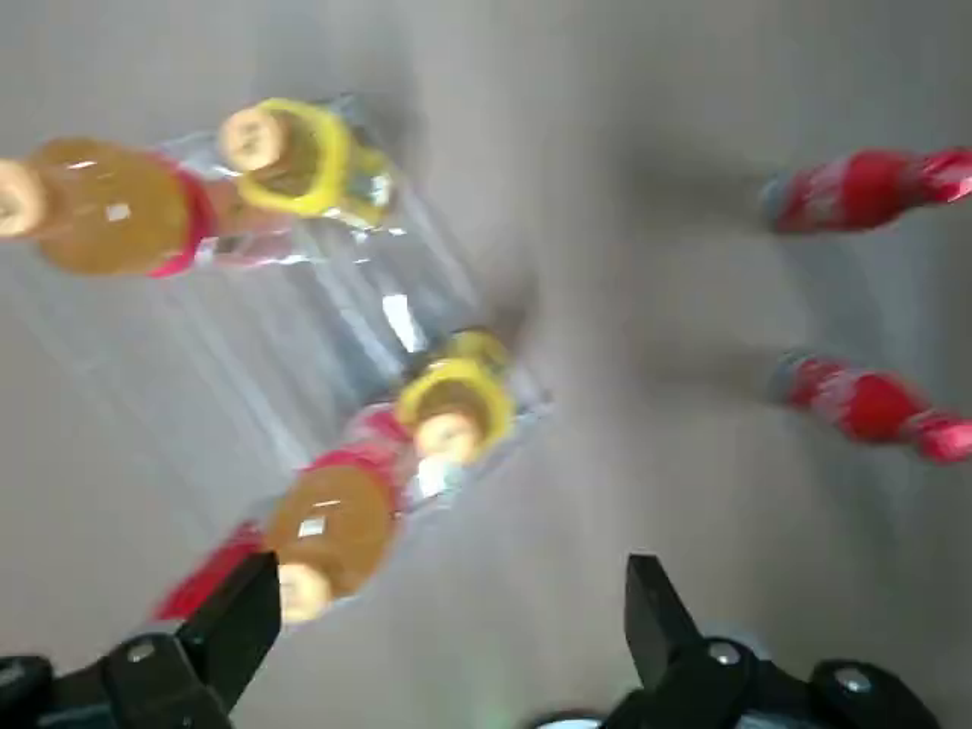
Question: teleop check: sideways distance from claw to the slim red bottle at pixel [866, 403]?
Answer: 26.3 centimeters to the right

Question: Which way to the cap at pixel [15, 213] from the tool tip, left or right?
Answer: left

Question: For the hand to aim right at the cap at pixel [15, 213], up or down according to its camera?
Answer: up

Question: remaining fingertip advance to the slim red bottle at pixel [866, 403]?
Answer: 25.1 centimeters

Question: What's the range from the camera to the cap at pixel [15, 213]?
Answer: 22.5 centimeters

